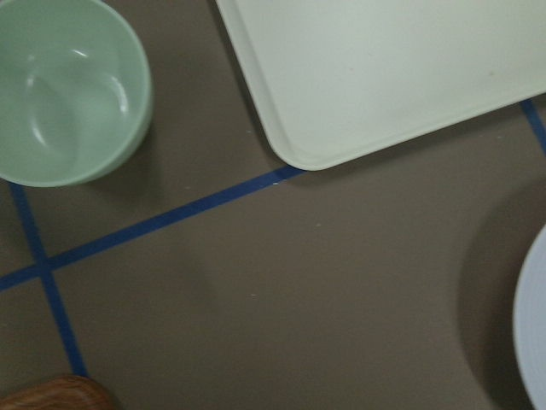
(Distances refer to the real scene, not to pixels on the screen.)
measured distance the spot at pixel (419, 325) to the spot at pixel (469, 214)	3.6 in
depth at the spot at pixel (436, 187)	12.0 in
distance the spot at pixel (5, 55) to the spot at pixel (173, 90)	4.6 in
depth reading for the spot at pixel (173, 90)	12.4 in
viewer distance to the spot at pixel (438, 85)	12.2 in
